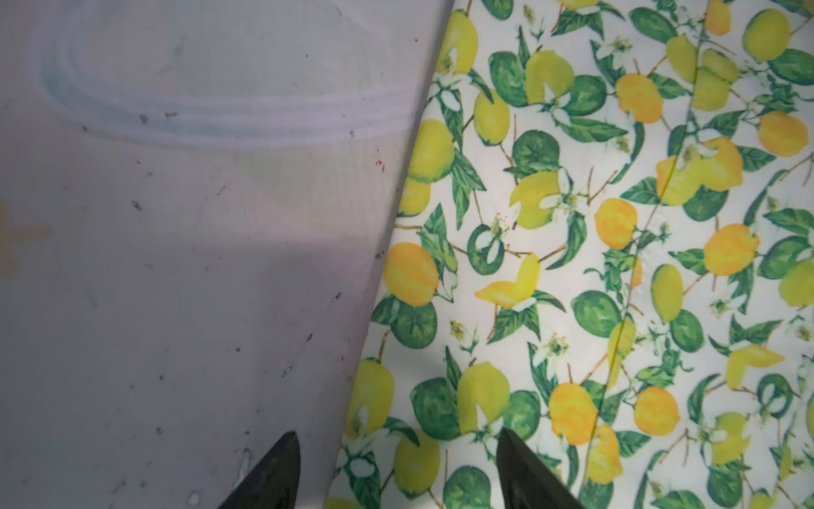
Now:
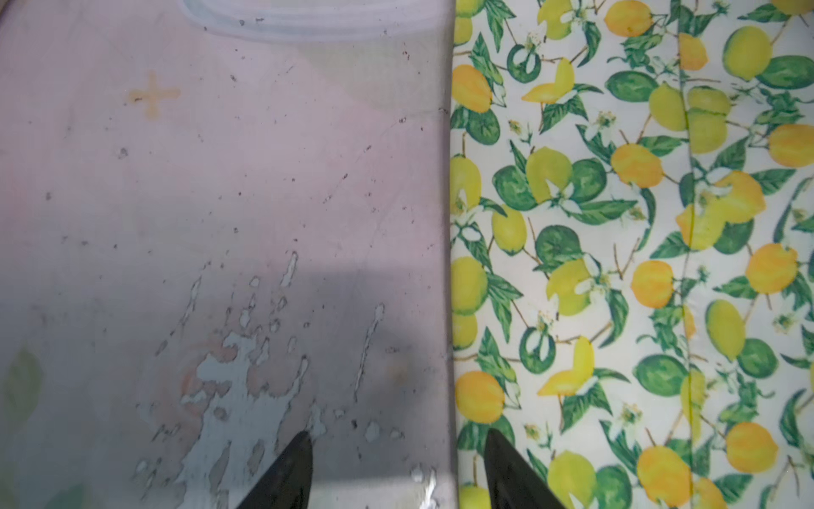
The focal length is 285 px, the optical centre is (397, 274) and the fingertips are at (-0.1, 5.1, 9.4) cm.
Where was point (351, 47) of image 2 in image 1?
[306, 155]
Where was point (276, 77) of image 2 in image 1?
[202, 203]
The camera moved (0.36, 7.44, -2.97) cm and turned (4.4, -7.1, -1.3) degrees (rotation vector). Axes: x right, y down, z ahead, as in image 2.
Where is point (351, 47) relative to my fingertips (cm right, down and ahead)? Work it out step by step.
Match in image 1: (306, 155)
Lens distortion: small
Without the rotation = (306, 155) rotated by (-4.4, 7.1, 1.3) degrees = (348, 182)
Parallax in y = 182 - 47 = 135 px
Pixels from centre = 182 - 274 = -92 px
Depth = (focal length * move down - pixels from centre * move ahead) / parallax = (285 * 7.44 - (-92) * (-2.97)) / 135 = (2120.4 - 273.24) / 135 = 1847.16 / 135 = 13.7 cm
Right of the camera ≈ -2.2 cm
Down from the camera ≈ -10.2 cm
Offset = (right, down, depth) - fingertips = (-2.2, -10.2, 13.7) - (-0.1, 5.1, 9.4) = (-2.1, -15.3, 4.3) cm
Would closing now pinch that exact spot? no
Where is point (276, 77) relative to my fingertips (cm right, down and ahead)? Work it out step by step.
Match in image 1: (202, 203)
Lens distortion: small
Without the rotation = (202, 203) rotated by (-4.4, 7.1, 1.3) degrees = (254, 226)
Parallax in y = 226 - 77 = 149 px
Pixels from centre = 226 - 274 = -48 px
Depth = (focal length * move down - pixels from centre * move ahead) / parallax = (285 * 7.44 - (-48) * (-2.97)) / 149 = (2120.4 - 142.56) / 149 = 1977.84 / 149 = 13.3 cm
Right of the camera ≈ -5.7 cm
Down from the camera ≈ -8.6 cm
Offset = (right, down, depth) - fingertips = (-5.7, -8.6, 13.3) - (-0.1, 5.1, 9.4) = (-5.6, -13.7, 3.9) cm
Would closing now pinch that exact spot? no
